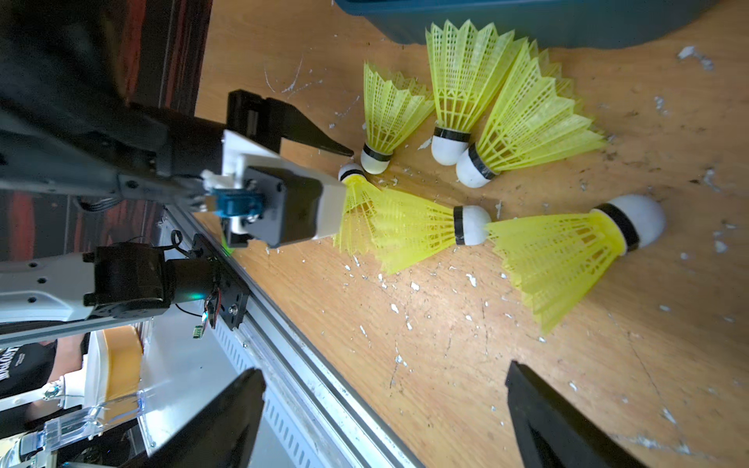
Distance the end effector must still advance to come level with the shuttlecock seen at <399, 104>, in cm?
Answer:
14.5cm
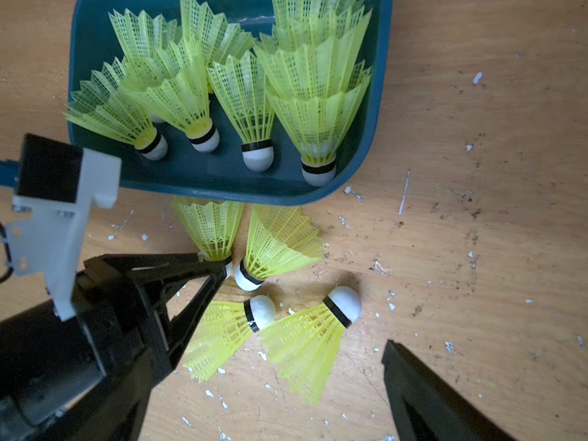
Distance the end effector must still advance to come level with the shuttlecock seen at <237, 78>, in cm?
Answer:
13.3cm
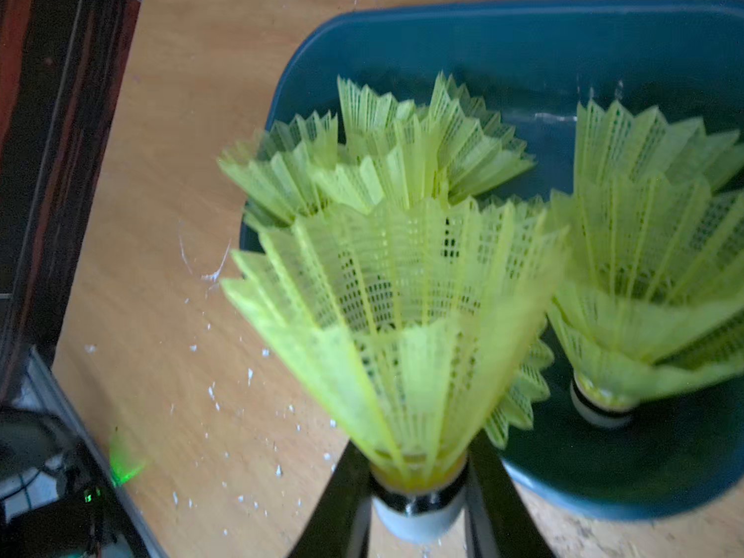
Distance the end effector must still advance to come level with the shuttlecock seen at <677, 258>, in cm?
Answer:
3.5cm
